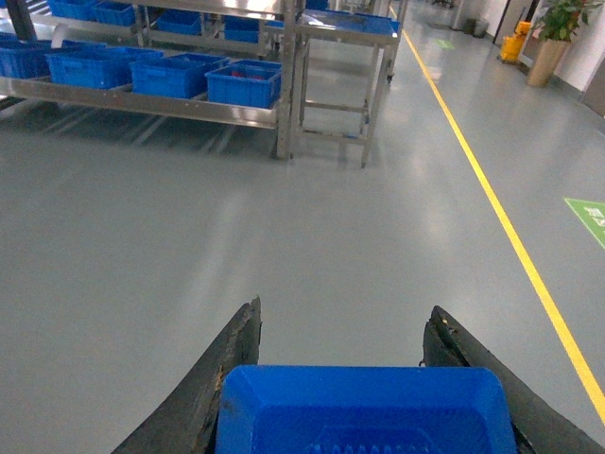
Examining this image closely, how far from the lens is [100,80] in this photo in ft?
6.796

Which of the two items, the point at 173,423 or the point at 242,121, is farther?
the point at 242,121

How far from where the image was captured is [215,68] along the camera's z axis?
244.9cm

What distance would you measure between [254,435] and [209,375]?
0.043 ft

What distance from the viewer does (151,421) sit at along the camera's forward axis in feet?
0.204

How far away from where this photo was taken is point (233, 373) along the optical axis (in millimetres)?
69

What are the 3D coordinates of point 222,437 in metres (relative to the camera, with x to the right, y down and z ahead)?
(-0.016, 0.035, 0.066)

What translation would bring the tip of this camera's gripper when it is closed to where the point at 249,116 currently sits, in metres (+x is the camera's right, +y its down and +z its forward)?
(-0.361, -0.693, 2.033)

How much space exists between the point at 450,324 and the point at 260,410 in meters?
0.045

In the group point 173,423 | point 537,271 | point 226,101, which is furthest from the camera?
point 226,101

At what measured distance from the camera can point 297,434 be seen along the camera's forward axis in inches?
2.47

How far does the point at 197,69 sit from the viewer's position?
2.234 m

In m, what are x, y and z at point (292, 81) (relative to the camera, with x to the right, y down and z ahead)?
(-0.117, -0.924, 2.275)

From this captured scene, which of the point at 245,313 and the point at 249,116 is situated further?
the point at 249,116

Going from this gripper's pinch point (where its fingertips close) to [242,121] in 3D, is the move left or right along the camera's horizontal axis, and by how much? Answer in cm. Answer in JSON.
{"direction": "left", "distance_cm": 40.0}

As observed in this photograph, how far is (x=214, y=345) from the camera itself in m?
0.075

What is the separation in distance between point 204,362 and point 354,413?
0.096 feet

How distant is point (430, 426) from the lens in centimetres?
6.5

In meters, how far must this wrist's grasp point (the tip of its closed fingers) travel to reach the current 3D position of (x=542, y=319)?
1.760

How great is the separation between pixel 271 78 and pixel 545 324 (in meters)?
1.776

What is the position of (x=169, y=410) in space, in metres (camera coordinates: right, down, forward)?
(-0.024, 0.029, 0.064)

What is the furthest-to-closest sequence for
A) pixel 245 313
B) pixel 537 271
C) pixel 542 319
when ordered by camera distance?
pixel 537 271 → pixel 542 319 → pixel 245 313

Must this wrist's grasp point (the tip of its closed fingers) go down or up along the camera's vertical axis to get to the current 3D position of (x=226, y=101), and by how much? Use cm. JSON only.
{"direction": "up", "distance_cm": 77.0}

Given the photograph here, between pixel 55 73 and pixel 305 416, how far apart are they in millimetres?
2613

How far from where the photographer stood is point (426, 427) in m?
0.064

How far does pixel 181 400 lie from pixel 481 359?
0.055m

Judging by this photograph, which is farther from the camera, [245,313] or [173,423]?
[245,313]
